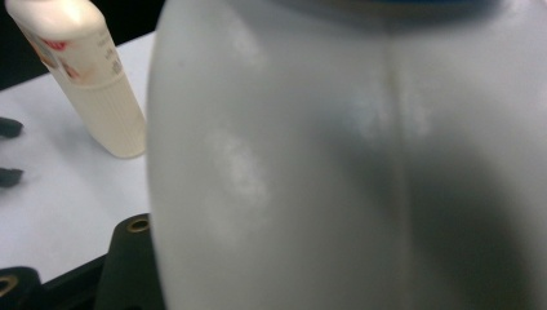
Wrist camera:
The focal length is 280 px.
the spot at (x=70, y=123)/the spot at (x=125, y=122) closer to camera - The spot at (x=125, y=122)
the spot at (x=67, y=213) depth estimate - 30.8 cm
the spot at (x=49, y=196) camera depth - 32.0 cm
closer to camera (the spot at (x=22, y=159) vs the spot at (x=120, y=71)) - The spot at (x=120, y=71)
